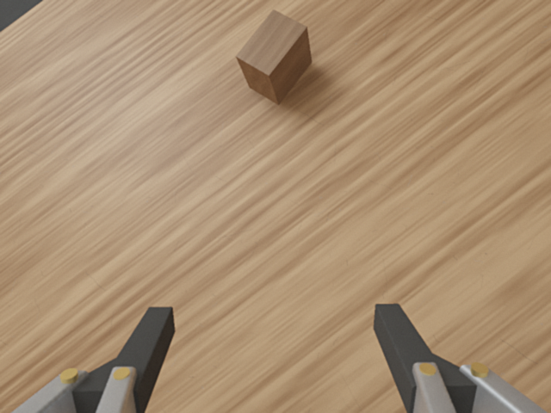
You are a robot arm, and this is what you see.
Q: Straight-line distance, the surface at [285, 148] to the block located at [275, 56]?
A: 5.5 cm.
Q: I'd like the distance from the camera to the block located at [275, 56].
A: 22.7 cm.
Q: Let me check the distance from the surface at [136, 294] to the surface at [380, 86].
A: 20.2 cm.
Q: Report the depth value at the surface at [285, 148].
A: 24.8 cm.
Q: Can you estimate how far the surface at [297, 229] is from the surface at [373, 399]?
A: 10.0 cm.
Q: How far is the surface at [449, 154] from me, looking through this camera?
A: 22.9 cm.
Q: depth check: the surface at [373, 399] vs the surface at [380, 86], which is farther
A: The surface at [380, 86].
